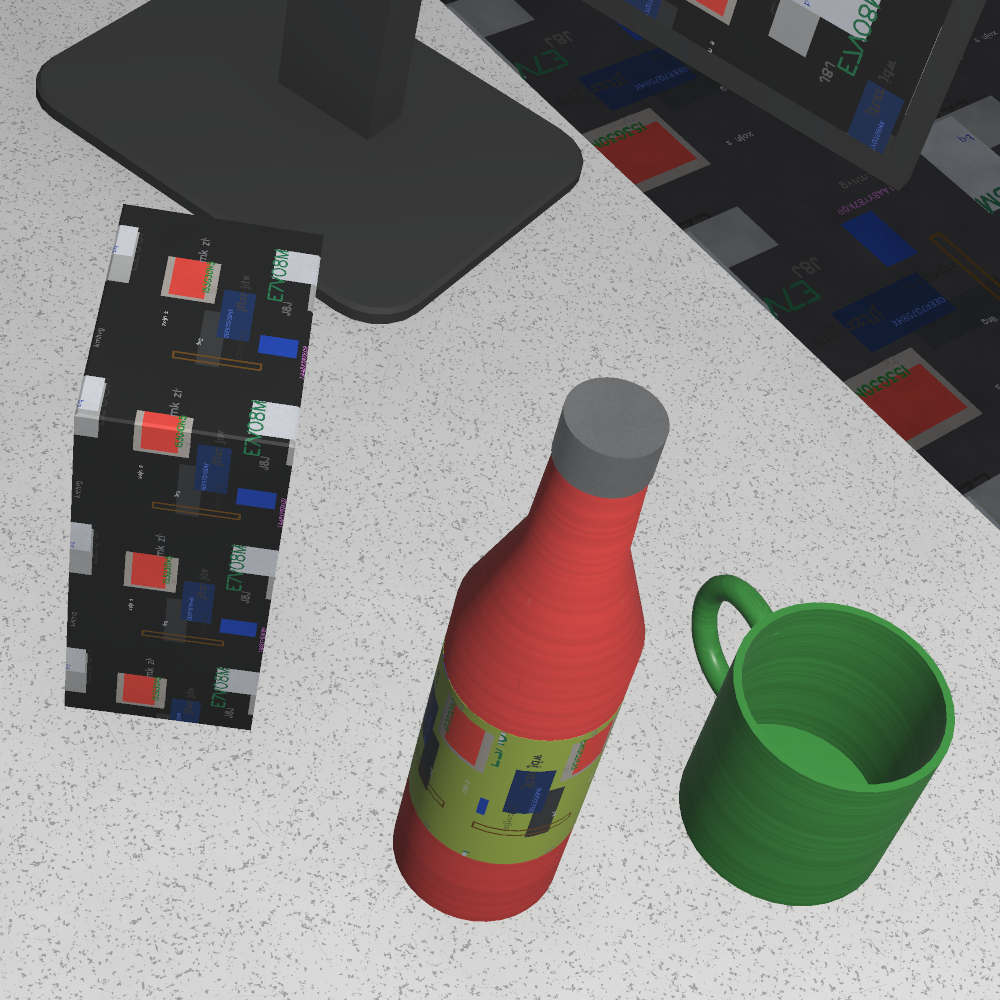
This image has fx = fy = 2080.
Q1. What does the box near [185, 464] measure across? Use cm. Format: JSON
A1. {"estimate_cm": 6.7}

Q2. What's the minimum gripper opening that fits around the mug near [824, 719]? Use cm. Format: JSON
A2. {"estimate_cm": 8.1}

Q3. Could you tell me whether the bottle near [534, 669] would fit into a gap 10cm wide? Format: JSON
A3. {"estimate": true}

